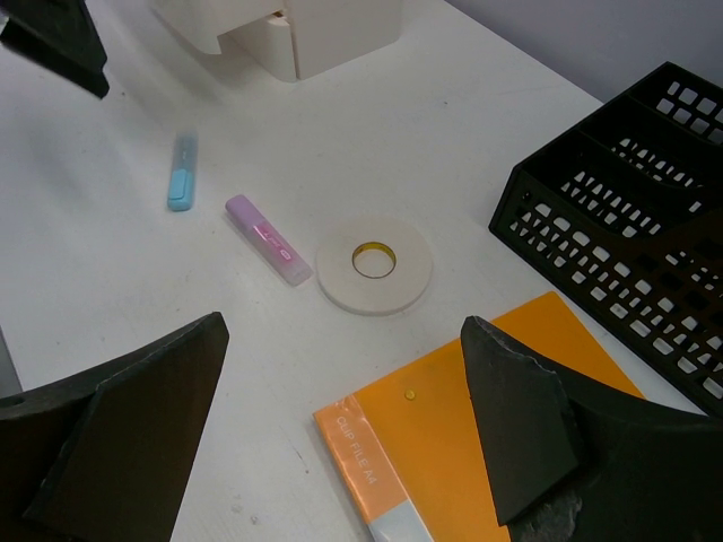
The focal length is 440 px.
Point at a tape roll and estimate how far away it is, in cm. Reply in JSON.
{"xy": [388, 293], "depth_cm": 40.4}
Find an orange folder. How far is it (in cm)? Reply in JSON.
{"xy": [412, 451], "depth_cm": 32.6}
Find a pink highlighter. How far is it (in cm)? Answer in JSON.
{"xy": [250, 220], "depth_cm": 43.2}
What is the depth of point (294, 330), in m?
0.390
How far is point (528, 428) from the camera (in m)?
0.094
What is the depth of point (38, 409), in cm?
7.0
